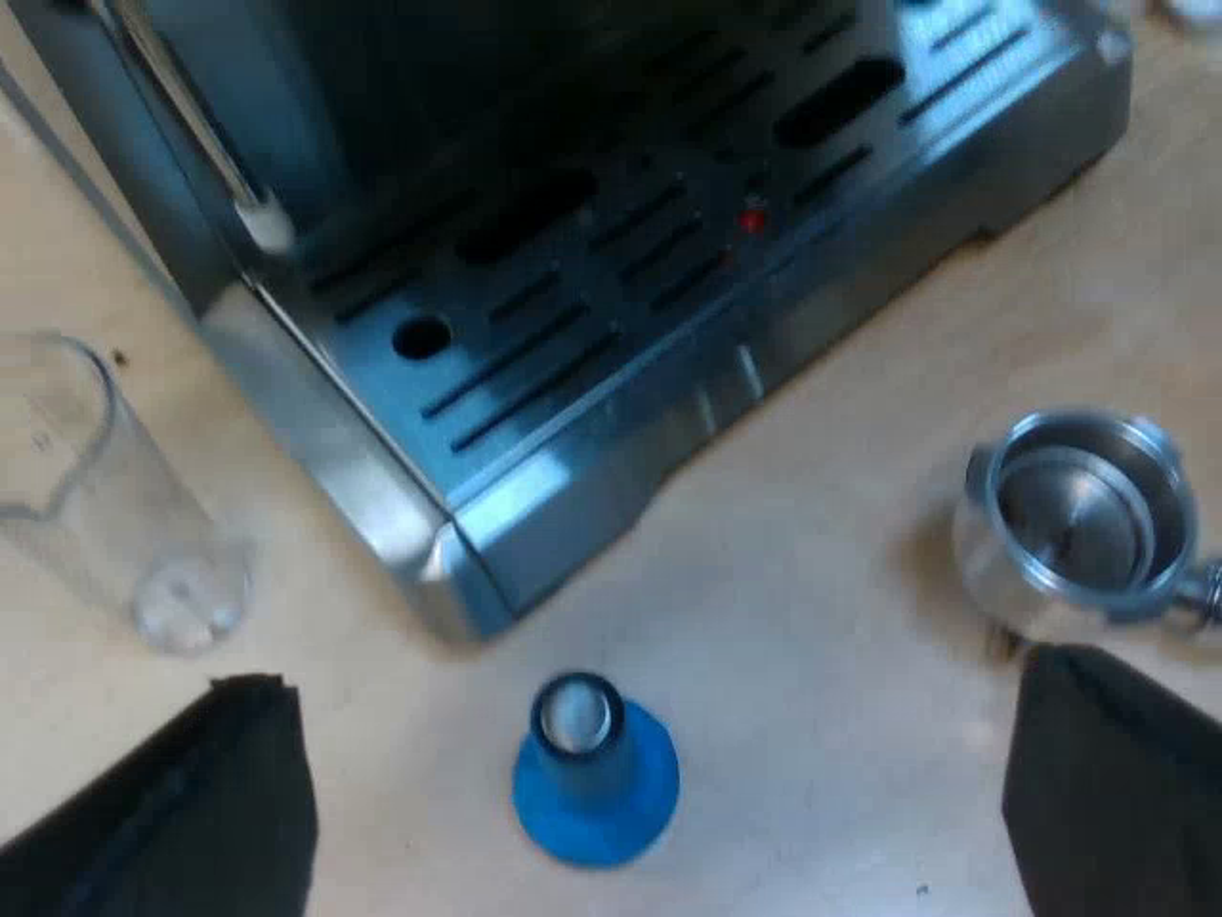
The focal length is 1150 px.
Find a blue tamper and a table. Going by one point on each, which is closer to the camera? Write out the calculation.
Blue tamper: pixel (592, 774), depth ≈ 30.1 cm
Table: pixel (821, 631), depth ≈ 37.8 cm
Depths: 30.1 < 37.8
Closer to the camera: blue tamper
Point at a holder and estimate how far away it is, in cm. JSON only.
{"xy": [1079, 516], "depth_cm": 34.3}
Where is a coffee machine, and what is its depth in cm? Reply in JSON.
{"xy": [669, 247], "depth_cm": 38.0}
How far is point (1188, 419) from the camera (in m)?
0.41
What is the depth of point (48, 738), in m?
0.38
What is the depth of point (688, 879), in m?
0.35
